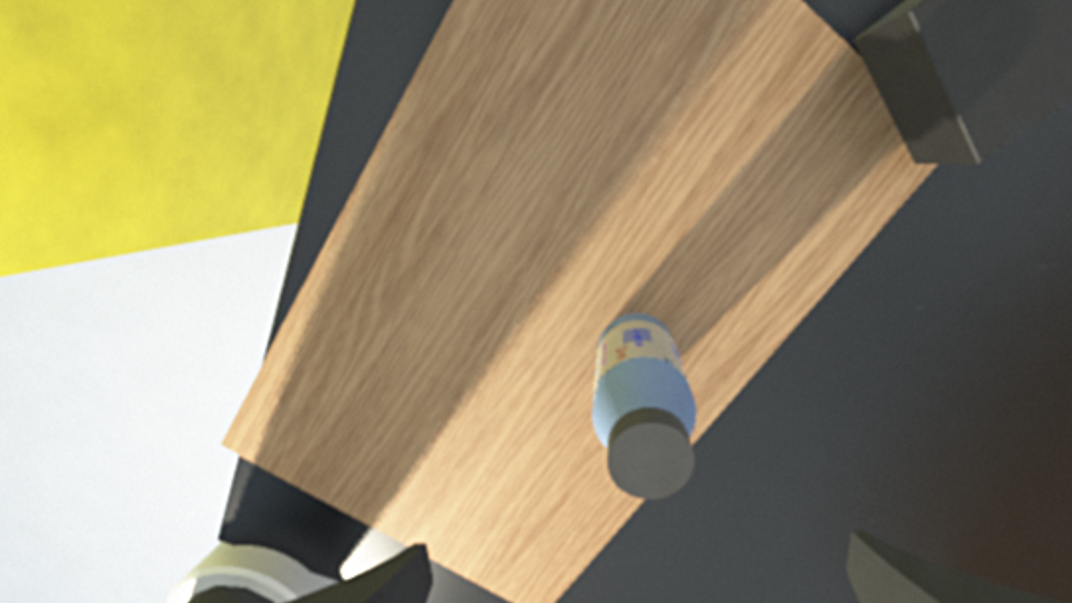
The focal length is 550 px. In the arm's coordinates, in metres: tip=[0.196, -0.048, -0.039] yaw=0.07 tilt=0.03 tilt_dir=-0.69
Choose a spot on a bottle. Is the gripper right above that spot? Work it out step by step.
Bottle: at (643, 408)
Going straight down, the gripper lands at: (631, 456)
Error right in the picture ≈ 0.006 m
Error up in the picture ≈ 0.013 m
Picture right, in the arm's axes = (cos(yaw), sin(yaw)) = (cos(0.07), sin(0.07)) = (0.998, 0.070)
Picture up, in the arm's axes = (-sin(yaw), cos(yaw)) = (-0.070, 0.998)
Move = error right × picture right + error up × picture up = 0.006 × (0.998, 0.070) + 0.013 × (-0.070, 0.998) = (0.005, 0.013) m
New position = tip + move = (0.196, -0.048) + (0.005, 0.013) = (0.201, -0.035) m
Distance to move = √(0.005² + 0.013²) = 0.014 m
Lined up (within 0.02 m)? 0.014 < 0.02, so yes
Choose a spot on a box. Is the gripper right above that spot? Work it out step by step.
Box: at (1015, 30)
Going straight down, the gripper lands at: (631, 456)
Error right in the picture ≈ 0.150 m
Error up in the picture ≈ 0.133 m
Picture right, in the arm's axes = (cos(yaw), sin(yaw)) = (cos(0.07), sin(0.07)) = (0.998, 0.070)
Picture up, in the arm's axes = (-sin(yaw), cos(yaw)) = (-0.070, 0.998)
Move = error right × picture right + error up × picture up = 0.150 × (0.998, 0.070) + 0.133 × (-0.070, 0.998) = (0.140, 0.143) m
New position = tip + move = (0.196, -0.048) + (0.140, 0.143) = (0.336, 0.095) m
Distance to move = √(0.140² + 0.143²) = 0.200 m
Lined up (within 0.02 m)? 0.200 ≥ 0.02, so no
